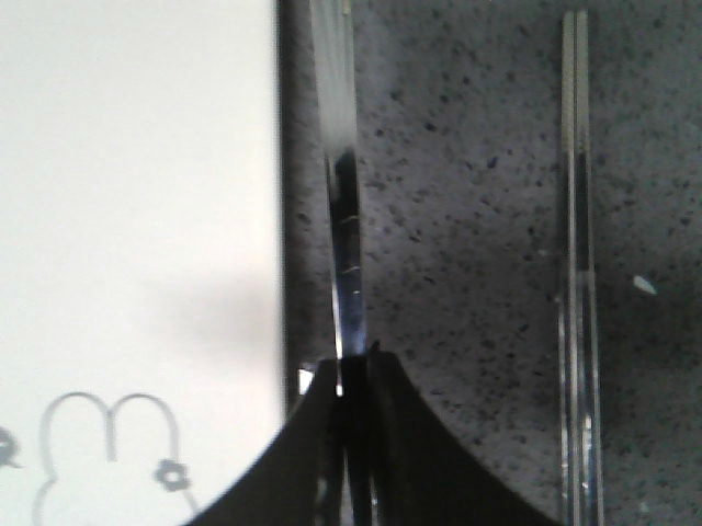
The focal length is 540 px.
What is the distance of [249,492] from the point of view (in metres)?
0.068

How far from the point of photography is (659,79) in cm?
16.1

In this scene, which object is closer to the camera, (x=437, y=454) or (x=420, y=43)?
(x=437, y=454)

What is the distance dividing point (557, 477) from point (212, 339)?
118mm

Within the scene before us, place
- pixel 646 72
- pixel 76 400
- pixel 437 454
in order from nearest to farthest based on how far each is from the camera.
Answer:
pixel 437 454, pixel 646 72, pixel 76 400

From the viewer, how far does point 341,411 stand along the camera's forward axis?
3.57 inches

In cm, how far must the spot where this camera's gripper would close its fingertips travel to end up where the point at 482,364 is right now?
6.7

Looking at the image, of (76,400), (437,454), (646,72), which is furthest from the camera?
(76,400)

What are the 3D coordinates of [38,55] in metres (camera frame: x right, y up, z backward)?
(-0.101, 0.064, -0.178)

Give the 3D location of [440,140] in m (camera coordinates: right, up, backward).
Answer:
(0.029, 0.034, -0.168)

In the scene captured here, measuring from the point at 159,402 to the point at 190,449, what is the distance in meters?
0.019

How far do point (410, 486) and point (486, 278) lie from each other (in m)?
0.109

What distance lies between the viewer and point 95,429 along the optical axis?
183mm

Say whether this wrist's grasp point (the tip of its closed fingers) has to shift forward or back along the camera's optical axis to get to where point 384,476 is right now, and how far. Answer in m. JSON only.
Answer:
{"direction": "back", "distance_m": 0.034}

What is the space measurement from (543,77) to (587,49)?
1.4 centimetres

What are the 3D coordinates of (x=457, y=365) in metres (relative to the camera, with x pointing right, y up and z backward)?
(0.035, -0.036, -0.171)

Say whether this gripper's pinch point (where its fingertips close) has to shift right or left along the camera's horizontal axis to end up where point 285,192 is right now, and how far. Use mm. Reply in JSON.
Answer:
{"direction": "left", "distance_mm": 23}

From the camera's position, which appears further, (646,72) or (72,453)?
(72,453)

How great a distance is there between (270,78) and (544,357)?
0.396 ft

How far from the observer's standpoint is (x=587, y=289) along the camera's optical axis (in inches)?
6.52

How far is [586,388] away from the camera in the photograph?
167 millimetres

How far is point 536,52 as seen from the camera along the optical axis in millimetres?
164

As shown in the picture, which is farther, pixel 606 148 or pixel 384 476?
pixel 606 148

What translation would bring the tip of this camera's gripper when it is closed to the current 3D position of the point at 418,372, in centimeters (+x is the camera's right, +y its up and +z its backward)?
(2.0, -0.7, -5.6)

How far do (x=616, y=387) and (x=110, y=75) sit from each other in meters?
0.187

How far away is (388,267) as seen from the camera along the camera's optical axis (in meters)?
0.172

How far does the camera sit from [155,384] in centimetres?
18.0
